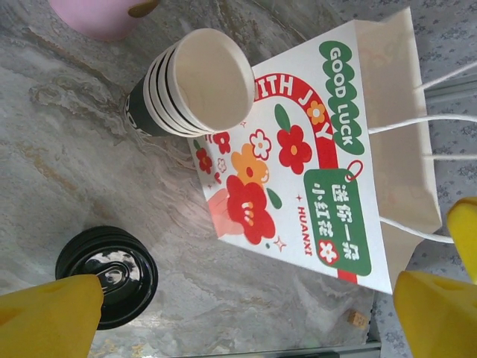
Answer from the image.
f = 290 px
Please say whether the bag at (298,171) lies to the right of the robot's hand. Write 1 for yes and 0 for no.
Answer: 1
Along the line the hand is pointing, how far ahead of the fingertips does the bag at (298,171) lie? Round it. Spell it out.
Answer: Nineteen centimetres.
